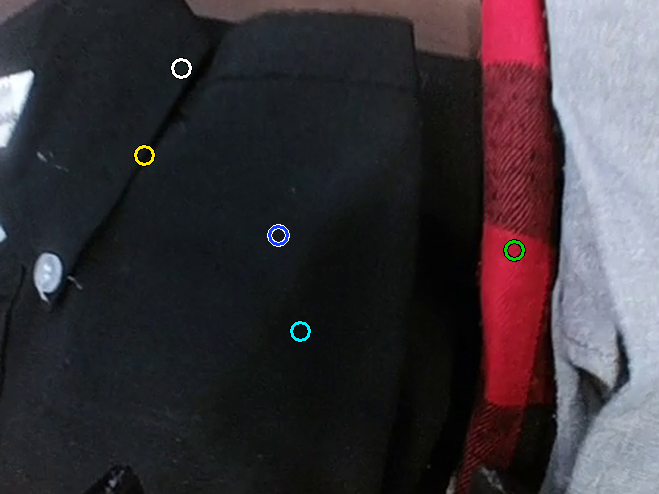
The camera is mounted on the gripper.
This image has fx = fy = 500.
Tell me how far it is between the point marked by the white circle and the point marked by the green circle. 0.091m
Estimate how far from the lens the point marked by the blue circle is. 0.108m
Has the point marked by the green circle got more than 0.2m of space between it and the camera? no
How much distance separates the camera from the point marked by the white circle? 0.117m
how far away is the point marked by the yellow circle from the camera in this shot 0.122m
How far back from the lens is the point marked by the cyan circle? 0.105m
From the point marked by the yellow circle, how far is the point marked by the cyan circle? 0.062m
